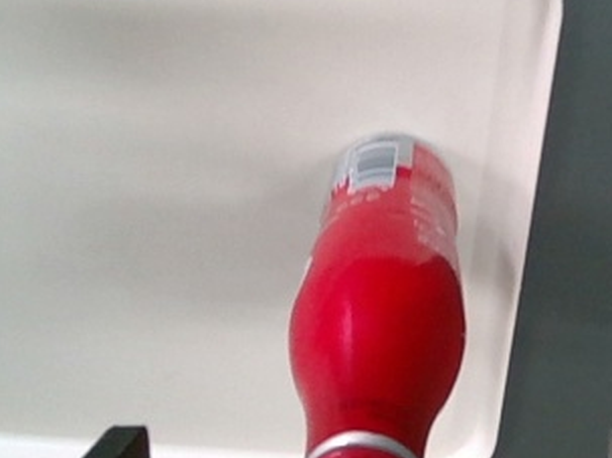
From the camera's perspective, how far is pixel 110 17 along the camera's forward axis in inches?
12.32

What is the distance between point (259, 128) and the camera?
12.83 inches

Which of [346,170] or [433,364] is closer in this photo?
[433,364]

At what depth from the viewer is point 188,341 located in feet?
1.229

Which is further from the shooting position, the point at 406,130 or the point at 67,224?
the point at 67,224

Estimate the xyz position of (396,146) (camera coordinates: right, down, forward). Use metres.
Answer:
(0.036, -0.033, 0.308)

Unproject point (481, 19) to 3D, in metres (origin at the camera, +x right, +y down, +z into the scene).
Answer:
(0.069, -0.083, 0.296)

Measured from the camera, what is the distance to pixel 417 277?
20.4cm

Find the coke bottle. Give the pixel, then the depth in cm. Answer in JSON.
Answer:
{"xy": [376, 335], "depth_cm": 19.0}

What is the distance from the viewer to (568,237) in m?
0.332

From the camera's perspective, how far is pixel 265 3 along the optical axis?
30.4cm

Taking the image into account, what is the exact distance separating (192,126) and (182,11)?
0.155ft

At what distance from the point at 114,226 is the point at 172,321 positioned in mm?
52

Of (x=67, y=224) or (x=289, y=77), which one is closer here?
(x=289, y=77)

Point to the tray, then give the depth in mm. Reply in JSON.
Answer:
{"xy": [49, 192], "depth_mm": 349}

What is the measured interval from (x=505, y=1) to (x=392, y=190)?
9.5cm

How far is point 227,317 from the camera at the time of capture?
36.7 cm

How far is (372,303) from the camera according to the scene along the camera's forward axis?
196 millimetres

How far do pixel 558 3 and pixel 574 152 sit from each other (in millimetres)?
64
